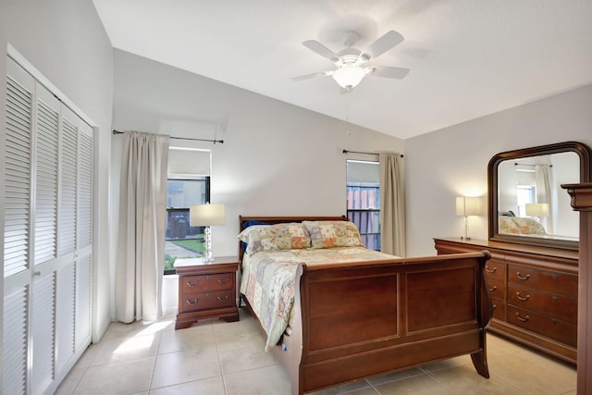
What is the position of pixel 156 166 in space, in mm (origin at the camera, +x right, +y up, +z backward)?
(-1643, 360, -3455)

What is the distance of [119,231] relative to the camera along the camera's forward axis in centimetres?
330

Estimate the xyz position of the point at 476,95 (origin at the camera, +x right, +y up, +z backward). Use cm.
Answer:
(193, 109, -312)

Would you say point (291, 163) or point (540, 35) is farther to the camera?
point (291, 163)

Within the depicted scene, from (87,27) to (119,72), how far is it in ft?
2.99

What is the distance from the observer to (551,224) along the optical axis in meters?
2.91

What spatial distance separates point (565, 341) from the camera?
2.39m

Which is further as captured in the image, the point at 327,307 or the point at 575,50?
the point at 575,50

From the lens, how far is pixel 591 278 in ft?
2.62

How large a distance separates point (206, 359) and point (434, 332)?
1867 millimetres

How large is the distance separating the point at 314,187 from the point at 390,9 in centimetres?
255

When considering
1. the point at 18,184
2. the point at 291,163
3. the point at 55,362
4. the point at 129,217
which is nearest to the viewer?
the point at 18,184

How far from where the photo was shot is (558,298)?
245cm

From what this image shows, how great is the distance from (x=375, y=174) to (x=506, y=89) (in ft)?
6.93

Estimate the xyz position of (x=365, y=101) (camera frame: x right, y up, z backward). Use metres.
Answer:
(0.88, 1.21, -3.67)

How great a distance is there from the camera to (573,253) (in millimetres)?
2537

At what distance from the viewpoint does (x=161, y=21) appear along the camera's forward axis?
277 centimetres

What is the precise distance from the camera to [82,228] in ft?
8.35

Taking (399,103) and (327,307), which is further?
(399,103)

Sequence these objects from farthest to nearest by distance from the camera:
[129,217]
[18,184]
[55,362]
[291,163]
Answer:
[291,163] > [129,217] > [55,362] > [18,184]

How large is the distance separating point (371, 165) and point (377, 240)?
1.22 metres

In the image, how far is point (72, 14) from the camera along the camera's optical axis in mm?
2232

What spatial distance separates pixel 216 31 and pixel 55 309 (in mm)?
2601
